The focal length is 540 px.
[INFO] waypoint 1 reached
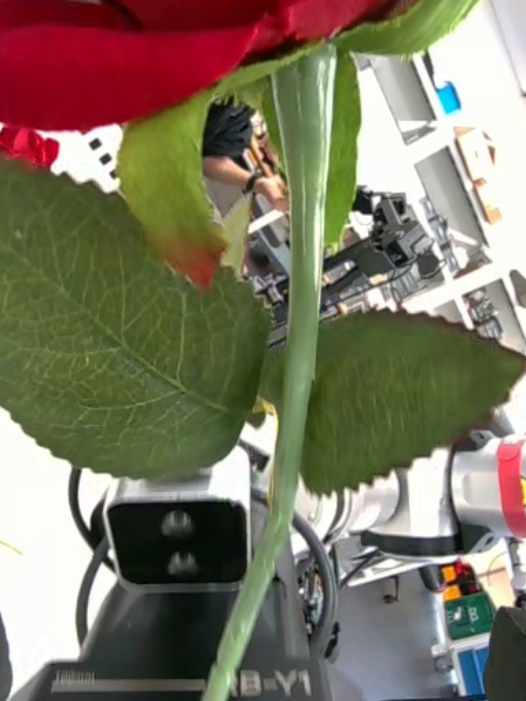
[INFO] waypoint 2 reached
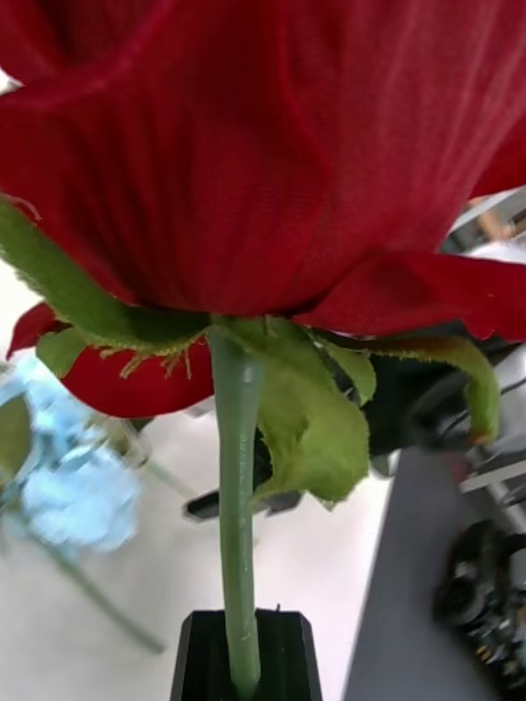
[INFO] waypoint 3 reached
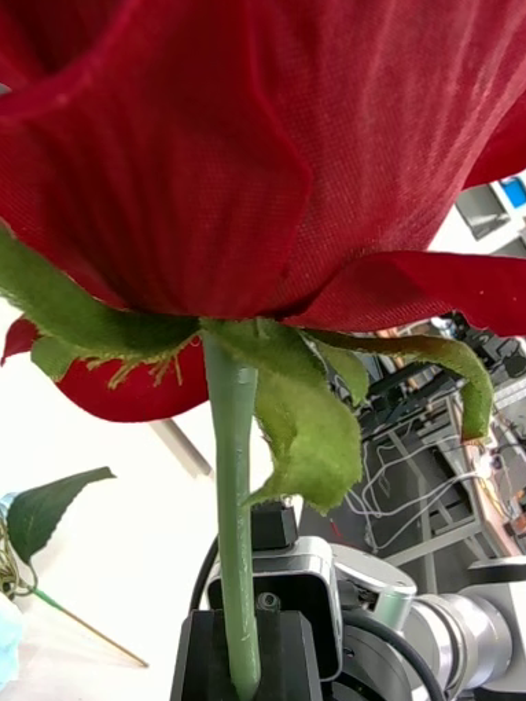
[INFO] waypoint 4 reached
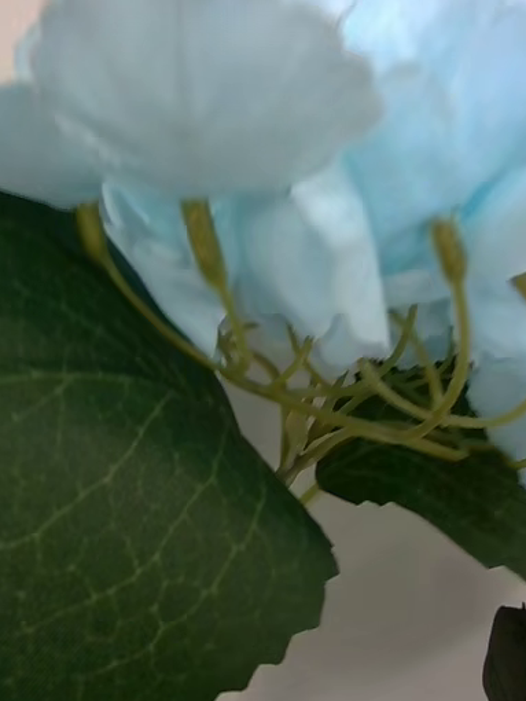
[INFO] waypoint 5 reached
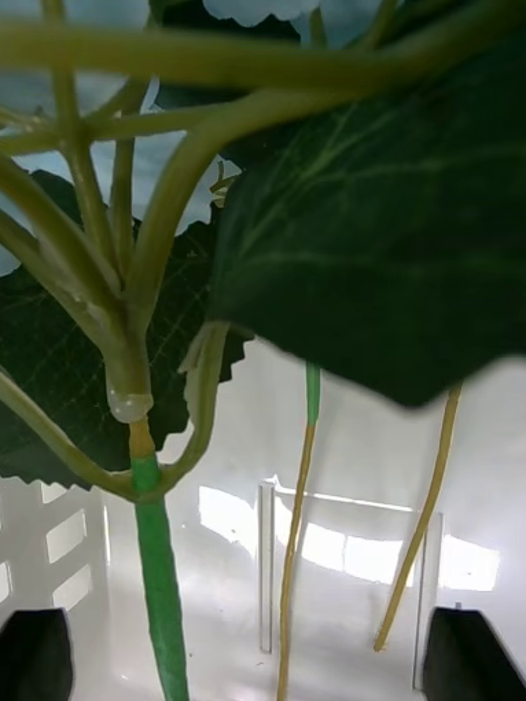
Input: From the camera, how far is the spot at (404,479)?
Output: 18.6 centimetres
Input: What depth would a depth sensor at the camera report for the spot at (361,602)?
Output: 20.0 centimetres
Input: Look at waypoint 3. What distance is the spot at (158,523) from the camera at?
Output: 62.0 centimetres
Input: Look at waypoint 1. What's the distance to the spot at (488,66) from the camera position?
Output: 451.0 centimetres
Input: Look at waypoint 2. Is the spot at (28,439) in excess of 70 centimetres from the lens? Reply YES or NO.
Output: NO
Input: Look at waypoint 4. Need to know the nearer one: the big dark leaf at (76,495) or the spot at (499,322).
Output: the big dark leaf at (76,495)
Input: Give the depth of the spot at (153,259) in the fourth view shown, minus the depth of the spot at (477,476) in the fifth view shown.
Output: -10.6 centimetres
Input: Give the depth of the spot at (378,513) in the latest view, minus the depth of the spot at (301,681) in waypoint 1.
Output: 3.3 centimetres
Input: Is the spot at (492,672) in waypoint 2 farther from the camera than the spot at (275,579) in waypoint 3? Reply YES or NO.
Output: YES
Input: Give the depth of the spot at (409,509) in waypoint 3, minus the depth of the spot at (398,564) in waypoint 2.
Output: 147.7 centimetres
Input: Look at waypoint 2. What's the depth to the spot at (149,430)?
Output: 48.8 centimetres
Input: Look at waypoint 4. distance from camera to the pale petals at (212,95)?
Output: 5.1 centimetres
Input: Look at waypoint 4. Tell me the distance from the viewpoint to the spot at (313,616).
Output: 6.9 centimetres
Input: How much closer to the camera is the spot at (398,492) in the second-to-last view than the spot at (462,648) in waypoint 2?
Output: 200.4 centimetres
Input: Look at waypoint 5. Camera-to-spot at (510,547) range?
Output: 17.9 centimetres
